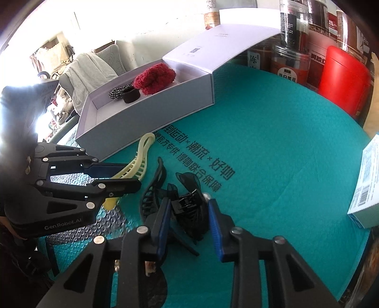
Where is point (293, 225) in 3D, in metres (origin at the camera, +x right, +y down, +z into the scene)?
(0.103, 0.060, 0.105)

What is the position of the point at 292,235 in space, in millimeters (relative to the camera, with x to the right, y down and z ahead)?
(100, 69, 100)

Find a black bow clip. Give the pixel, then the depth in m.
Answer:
(189, 208), 0.122 m

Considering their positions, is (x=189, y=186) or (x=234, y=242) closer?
(x=234, y=242)

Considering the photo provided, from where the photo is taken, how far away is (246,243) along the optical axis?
0.07 meters

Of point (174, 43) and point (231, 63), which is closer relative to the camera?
point (231, 63)

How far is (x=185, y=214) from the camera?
0.398 feet

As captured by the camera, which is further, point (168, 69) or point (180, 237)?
point (168, 69)

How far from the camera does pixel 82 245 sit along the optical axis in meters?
0.12

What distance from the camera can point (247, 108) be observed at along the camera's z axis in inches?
8.17

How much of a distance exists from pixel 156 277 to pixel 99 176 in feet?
0.41

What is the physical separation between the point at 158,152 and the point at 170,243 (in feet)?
0.37

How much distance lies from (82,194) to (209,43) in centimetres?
34.1

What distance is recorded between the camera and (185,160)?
6.79 inches

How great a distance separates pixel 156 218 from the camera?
0.299ft

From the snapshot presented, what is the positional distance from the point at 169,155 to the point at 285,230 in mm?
159

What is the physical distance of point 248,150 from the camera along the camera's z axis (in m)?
0.16

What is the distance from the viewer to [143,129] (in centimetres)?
20.3
